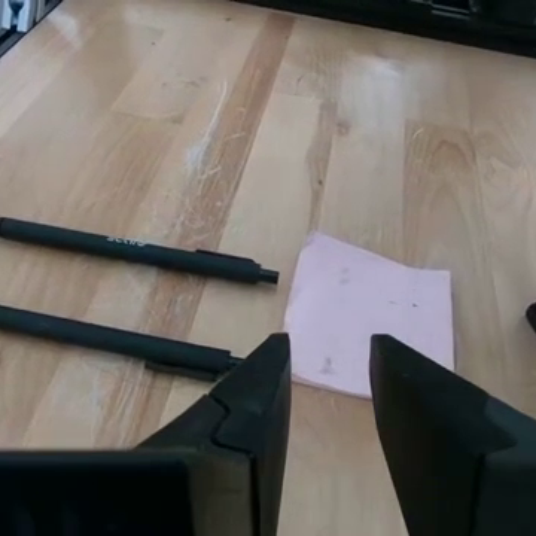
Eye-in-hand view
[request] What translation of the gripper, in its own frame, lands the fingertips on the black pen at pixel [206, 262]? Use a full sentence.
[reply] Shift 0.046 m to the left, 0.021 m down and 0.116 m forward.
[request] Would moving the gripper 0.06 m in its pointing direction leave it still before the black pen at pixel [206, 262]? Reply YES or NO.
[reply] YES
